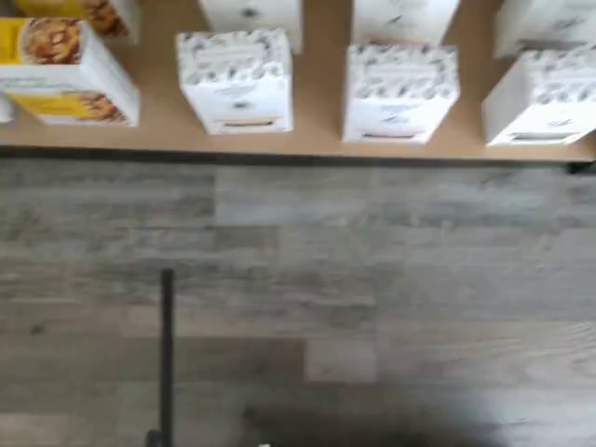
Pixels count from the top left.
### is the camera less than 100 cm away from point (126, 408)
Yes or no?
Yes.

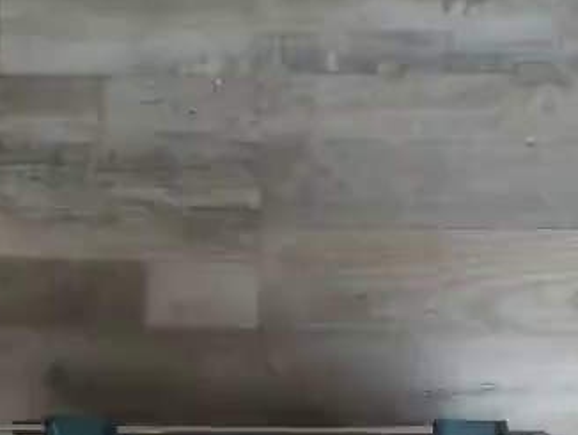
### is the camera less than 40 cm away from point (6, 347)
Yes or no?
No.

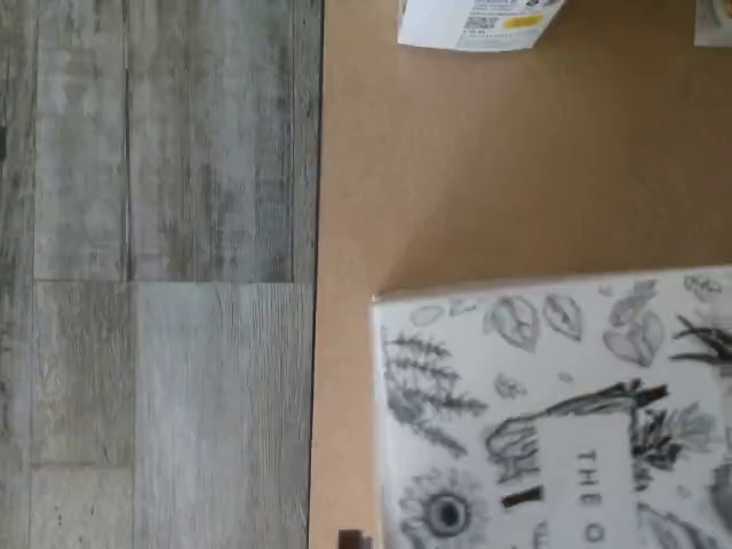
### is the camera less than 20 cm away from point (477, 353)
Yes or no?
Yes.

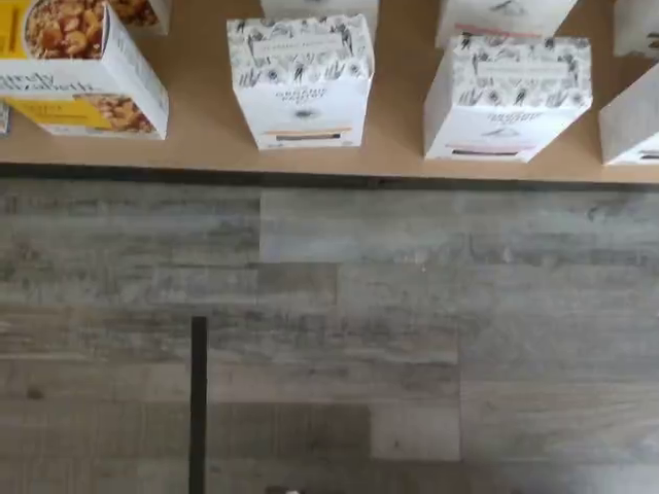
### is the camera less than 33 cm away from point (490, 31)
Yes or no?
No.

